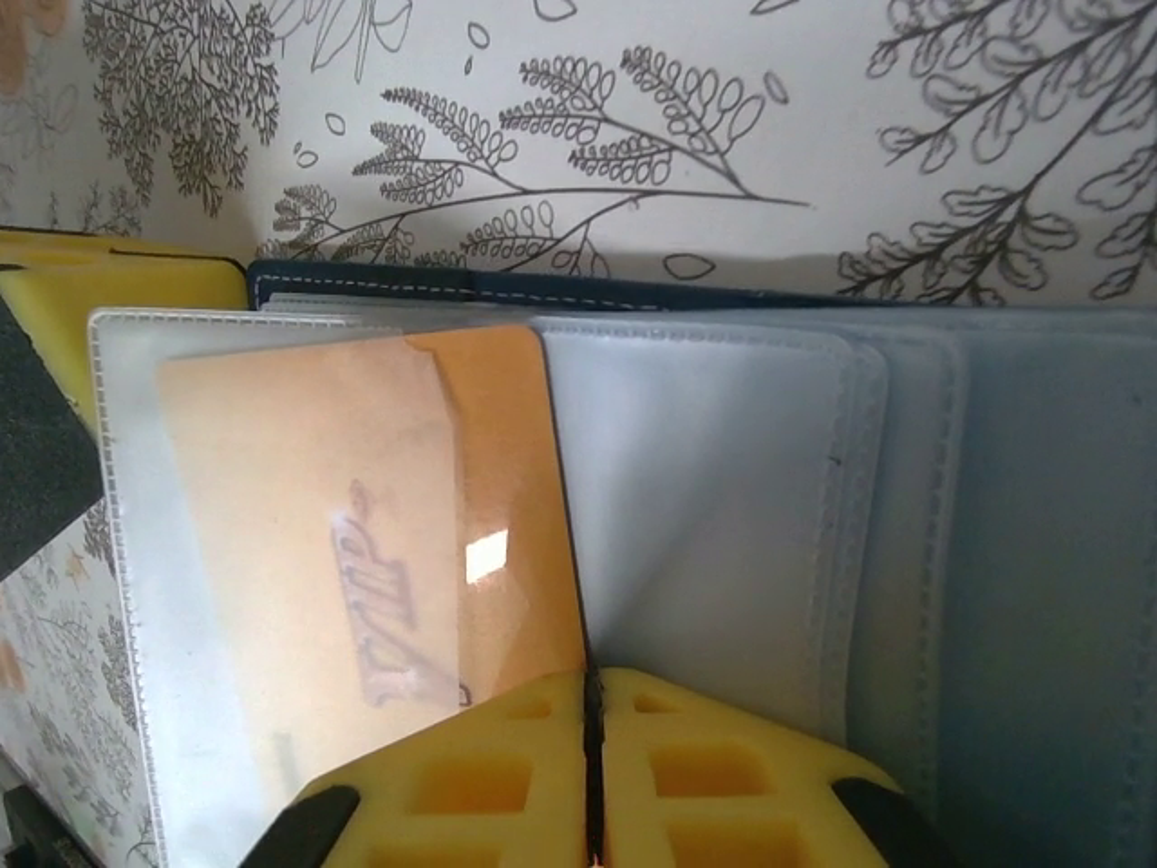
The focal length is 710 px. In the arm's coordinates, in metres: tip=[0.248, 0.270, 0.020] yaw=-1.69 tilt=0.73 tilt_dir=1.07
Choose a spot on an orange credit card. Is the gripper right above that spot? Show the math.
Orange credit card: pixel (498, 489)
Where the gripper would land: (628, 677)
Error right in the image ≈ -0.011 m
Error up in the image ≈ 0.029 m
Image right, in the arm's axes = (cos(yaw), sin(yaw)) = (cos(-1.69), sin(-1.69)) = (-0.119, -0.993)
Image up, in the arm's axes = (-sin(yaw), cos(yaw)) = (0.993, -0.119)
Move = error right * image right + error up * image up = -0.011 * (-0.119, -0.993) + 0.029 * (0.993, -0.119) = (0.030, 0.007) m
New position = tip + move = (0.248, 0.270) + (0.030, 0.007) = (0.278, 0.277) m
Distance to move = sqrt(0.030^2 + 0.007^2) = 0.031 m
Lined up (within 0.02 m)? 0.031 >= 0.02, so no
